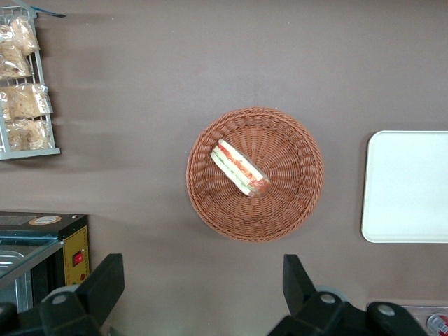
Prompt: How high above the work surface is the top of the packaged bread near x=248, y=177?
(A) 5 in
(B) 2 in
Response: (A) 5 in

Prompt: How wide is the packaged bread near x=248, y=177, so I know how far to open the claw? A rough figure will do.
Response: 2 in.

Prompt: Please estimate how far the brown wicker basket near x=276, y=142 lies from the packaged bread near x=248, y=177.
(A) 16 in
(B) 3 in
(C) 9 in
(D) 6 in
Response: (D) 6 in

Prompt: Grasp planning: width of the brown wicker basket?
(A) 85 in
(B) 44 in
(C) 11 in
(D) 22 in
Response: (C) 11 in

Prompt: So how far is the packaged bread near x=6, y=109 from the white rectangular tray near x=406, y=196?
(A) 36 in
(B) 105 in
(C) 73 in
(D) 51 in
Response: (A) 36 in

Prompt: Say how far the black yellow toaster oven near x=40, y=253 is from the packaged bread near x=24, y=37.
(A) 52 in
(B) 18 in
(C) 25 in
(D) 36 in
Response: (B) 18 in

